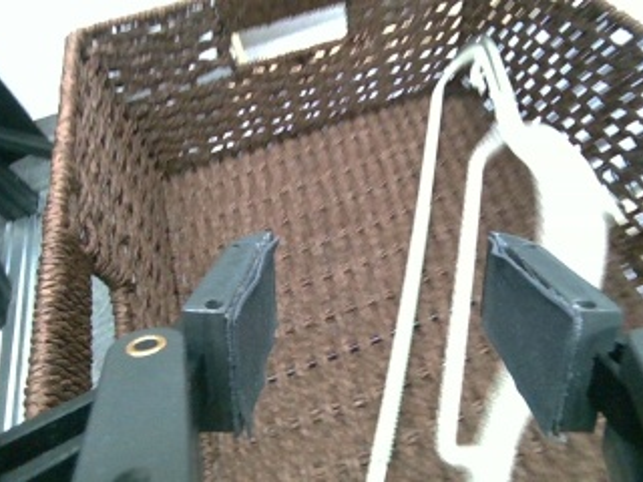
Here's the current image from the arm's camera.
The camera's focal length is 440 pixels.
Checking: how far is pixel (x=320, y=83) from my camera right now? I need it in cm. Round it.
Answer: 32 centimeters
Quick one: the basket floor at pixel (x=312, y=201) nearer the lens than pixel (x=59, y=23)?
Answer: yes
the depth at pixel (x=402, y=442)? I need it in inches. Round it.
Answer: 8 inches
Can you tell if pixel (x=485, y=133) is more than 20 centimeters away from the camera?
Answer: yes
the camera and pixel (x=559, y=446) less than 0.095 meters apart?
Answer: no
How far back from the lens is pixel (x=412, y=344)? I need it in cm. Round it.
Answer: 24 centimeters
